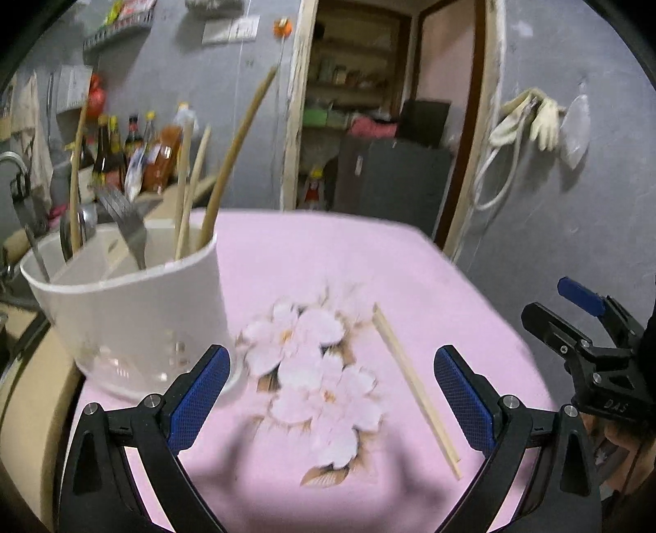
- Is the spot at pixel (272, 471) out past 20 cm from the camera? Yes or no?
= No
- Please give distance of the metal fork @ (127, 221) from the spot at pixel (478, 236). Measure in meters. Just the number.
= 1.146
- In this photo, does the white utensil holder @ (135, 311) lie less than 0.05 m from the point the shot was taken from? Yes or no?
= No
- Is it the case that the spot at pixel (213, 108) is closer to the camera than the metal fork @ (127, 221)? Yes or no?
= No
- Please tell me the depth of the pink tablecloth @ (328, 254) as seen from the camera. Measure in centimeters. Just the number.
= 35.9
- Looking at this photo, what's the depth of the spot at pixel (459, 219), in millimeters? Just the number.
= 939
